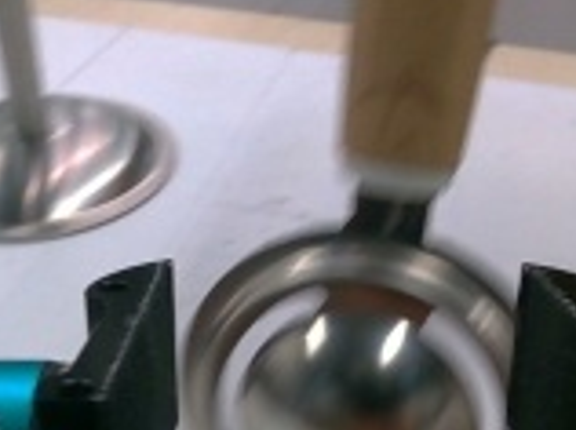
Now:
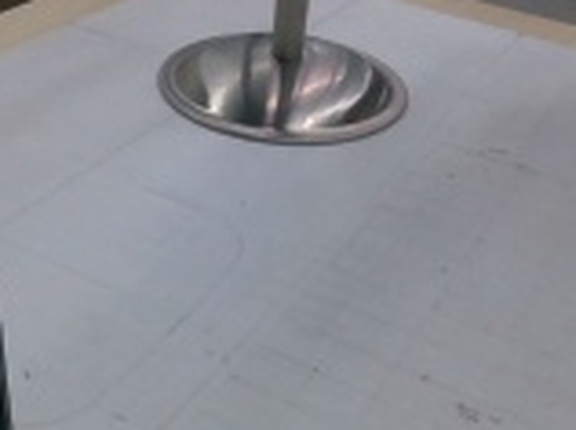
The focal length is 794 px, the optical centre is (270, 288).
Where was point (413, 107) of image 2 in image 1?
[184, 164]
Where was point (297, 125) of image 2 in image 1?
[58, 214]
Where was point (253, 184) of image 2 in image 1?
[2, 301]
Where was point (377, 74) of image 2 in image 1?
[142, 131]
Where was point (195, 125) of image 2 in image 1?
out of view
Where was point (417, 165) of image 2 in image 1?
[189, 238]
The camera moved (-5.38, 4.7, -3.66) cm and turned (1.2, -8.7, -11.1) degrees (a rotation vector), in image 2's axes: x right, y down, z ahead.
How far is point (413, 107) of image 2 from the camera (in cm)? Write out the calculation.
In image 1: (184, 164)
Lens distortion: small
Corrected for the turn = (184, 164) rotated by (-1.2, 8.7, 11.1) degrees = (328, 179)
Shift in x = 328 − 413 = -85 px
Pixels from centre = 328 − 270 = 58 px
Depth = (focal length × move right − pixels from centre × move ahead) / shift = (794 × (-5.38) − 58 × (-3.66)) / (-85) = (-4271.72 − (-212.28)) / (-85) = -4059.44 / (-85) = 47.8 cm
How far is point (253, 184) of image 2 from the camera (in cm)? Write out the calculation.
In image 1: (2, 301)
Lens distortion: small
Corrected for the turn = (2, 301) rotated by (-1.2, 8.7, 11.1) degrees = (131, 278)
Shift in x = 131 − 253 = -122 px
Pixels from centre = 131 − 270 = -139 px
Depth = (focal length × move right − pixels from centre × move ahead) / shift = (794 × (-5.38) − (-139) × (-3.66)) / (-122) = (-4271.72 − 508.74) / (-122) = -4780.46 / (-122) = 39.2 cm
